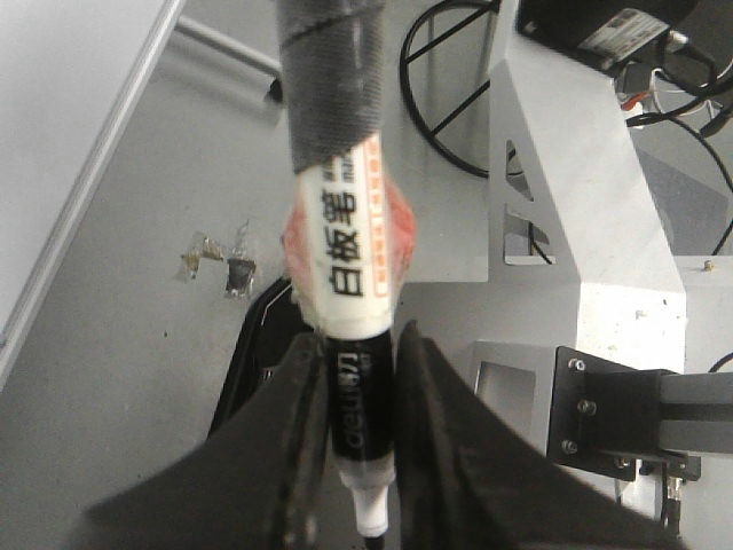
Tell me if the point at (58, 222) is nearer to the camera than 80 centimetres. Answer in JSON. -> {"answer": true}
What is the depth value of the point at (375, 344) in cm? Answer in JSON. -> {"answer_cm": 10.5}
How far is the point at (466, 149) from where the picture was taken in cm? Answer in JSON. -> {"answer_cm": 135.0}
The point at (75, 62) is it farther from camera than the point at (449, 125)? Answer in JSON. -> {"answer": false}
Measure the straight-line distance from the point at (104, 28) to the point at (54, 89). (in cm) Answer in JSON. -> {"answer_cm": 5.3}
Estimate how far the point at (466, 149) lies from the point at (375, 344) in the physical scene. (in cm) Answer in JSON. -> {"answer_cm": 129.3}
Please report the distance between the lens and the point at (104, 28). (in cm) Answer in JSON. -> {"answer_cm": 34.8}
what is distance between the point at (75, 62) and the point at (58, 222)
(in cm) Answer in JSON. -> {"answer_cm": 9.5}
